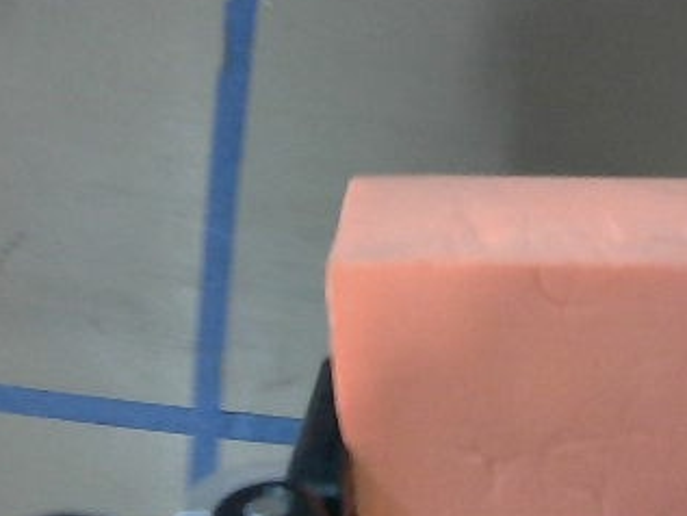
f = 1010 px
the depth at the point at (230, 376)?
~368 mm
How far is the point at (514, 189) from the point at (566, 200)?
~10 mm
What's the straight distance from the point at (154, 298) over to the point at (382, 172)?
~90 mm
